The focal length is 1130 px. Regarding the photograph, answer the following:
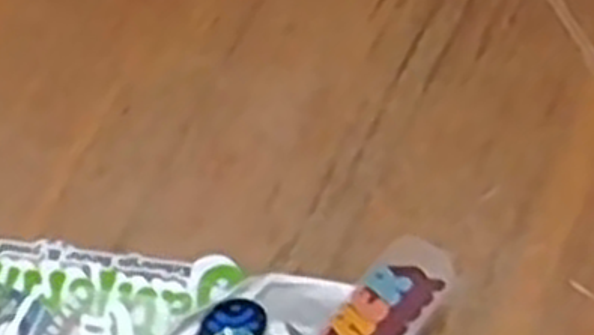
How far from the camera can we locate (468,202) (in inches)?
34.54

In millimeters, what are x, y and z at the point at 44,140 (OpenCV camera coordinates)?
(-205, -22, 908)

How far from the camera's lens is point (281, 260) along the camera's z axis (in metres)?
0.86

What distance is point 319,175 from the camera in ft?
2.93

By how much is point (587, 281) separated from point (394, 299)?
164 mm

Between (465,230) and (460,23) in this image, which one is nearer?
(465,230)

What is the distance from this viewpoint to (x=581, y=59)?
3.066 ft

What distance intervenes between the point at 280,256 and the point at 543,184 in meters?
0.21

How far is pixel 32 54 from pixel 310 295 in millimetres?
323

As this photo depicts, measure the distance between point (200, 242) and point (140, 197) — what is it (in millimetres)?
62

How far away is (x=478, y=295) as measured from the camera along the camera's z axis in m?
0.85

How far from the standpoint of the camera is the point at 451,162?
90.0cm

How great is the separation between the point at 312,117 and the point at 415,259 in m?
0.18

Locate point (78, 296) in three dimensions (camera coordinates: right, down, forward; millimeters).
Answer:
(-164, 97, 841)

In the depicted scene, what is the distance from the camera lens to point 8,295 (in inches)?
32.96

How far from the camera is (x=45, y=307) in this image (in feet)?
2.75

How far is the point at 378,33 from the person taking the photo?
3.136 feet

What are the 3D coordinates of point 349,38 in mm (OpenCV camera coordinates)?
(44, -108, 955)

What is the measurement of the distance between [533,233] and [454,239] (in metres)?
0.06
